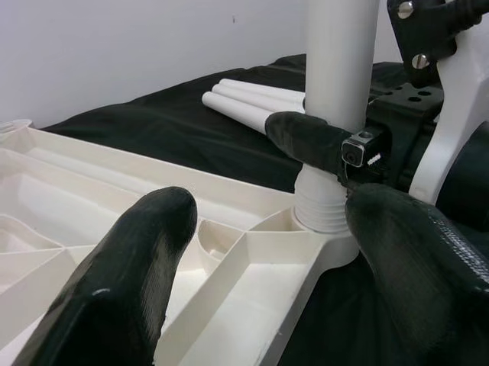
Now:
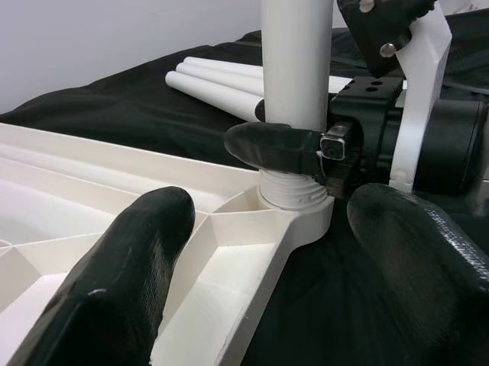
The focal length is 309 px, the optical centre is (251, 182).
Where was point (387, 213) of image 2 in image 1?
on the gripper
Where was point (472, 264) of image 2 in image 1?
on the gripper
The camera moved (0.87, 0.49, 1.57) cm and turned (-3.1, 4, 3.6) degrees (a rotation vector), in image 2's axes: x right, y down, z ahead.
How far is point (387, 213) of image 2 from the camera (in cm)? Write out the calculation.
In image 1: it moves with the camera, so can't triangulate
Depth by eye ~ 7.7 cm
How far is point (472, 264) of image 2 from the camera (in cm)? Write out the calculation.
In image 1: it moves with the camera, so can't triangulate
Depth by eye ~ 5.9 cm
